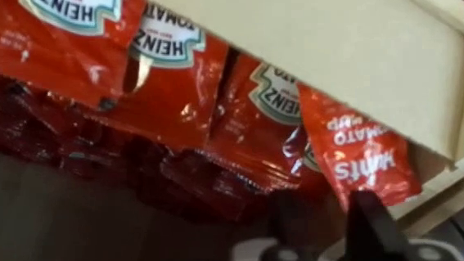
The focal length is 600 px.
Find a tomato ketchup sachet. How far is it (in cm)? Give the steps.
Position in the image: (360, 150)
Edge pixels: (315, 156), (392, 131)
Size in the image = √((392 − 315)² + (156 − 131)²) = 81 px
Real size ≈ 2.4 cm
Distance = focal length × real size / size in the image = 600 × 2.4 / 81 = 17.8 cm
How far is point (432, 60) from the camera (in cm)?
17.5
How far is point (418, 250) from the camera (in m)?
0.128
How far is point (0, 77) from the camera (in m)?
0.178
